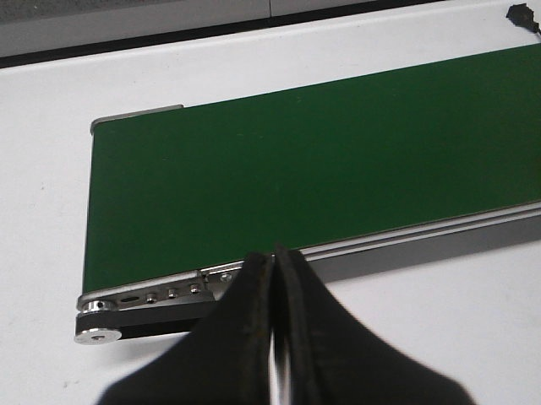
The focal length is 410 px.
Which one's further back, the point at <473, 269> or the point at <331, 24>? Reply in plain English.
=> That's the point at <331, 24>.
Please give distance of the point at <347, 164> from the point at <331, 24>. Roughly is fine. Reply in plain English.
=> The distance is about 0.28 m.
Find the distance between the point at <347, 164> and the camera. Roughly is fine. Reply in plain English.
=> 0.31 m or so.
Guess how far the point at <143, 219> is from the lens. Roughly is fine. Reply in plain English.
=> Close to 0.30 m.
